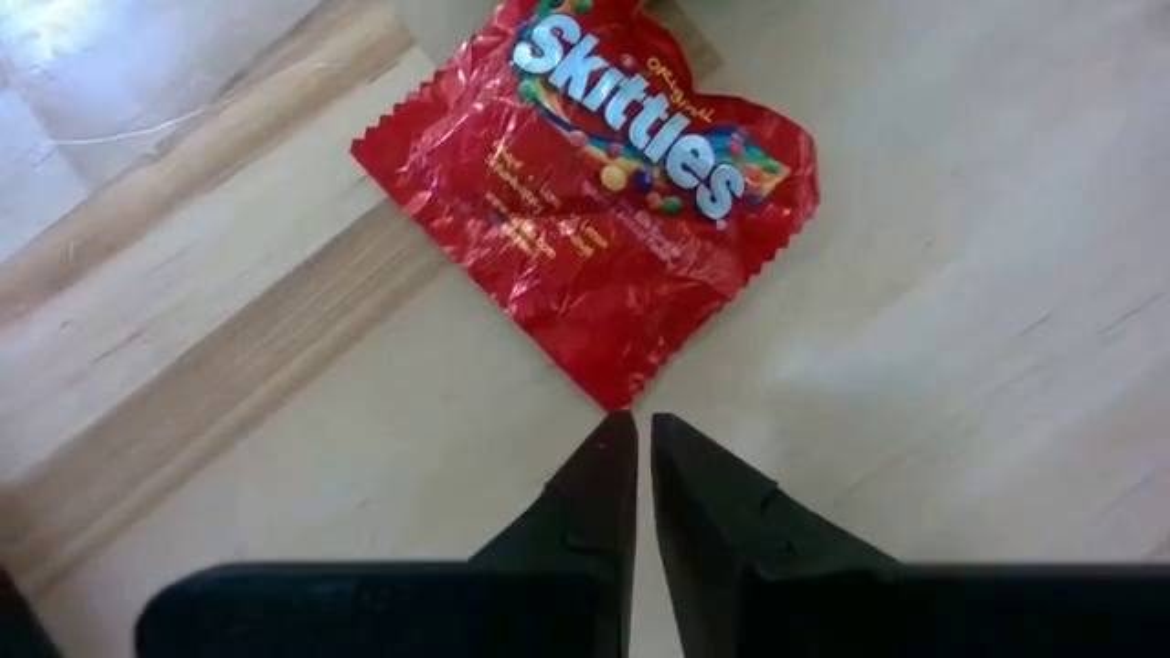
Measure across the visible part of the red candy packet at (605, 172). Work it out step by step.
Real size ≈ 8.1 cm
Endpoints: (471, 38), (732, 299)
Apparent size = sqrt((732 - 471)^2 + (299 - 38)^2) = 369 px
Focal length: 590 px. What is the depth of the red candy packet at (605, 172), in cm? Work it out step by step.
Depth = focal length * real size / apparent size = 590 * 8.1 / 369 = 13.0 cm
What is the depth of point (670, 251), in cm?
12.6
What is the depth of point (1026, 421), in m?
0.128
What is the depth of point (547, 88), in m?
0.124
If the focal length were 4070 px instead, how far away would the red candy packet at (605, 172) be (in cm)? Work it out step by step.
Depth = focal length * real size / apparent size = 4070 * 8.1 / 369 = 89.3 cm
